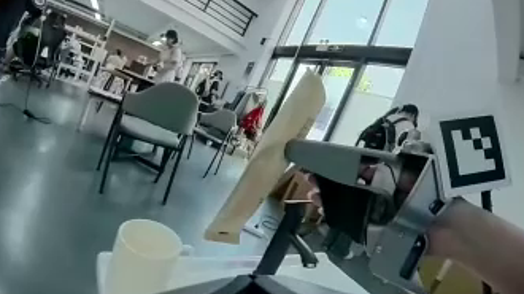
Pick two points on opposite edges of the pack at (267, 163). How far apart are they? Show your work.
Actual size ≈ 19.8 cm
Edges: (221, 243), (319, 75)
Size in pixels = sqrt((319 - 221)^2 + (243 - 75)^2) = 194 px
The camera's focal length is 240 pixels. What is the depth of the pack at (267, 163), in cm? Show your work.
Depth = focal length * actual size / size in pixels = 240 * 19.8 / 194 = 24.5 cm
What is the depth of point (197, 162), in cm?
302.0
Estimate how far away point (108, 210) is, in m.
1.232
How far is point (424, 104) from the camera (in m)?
2.461
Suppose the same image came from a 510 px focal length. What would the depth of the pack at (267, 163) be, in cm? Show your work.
Depth = focal length * actual size / size in pixels = 510 * 19.8 / 194 = 52.1 cm
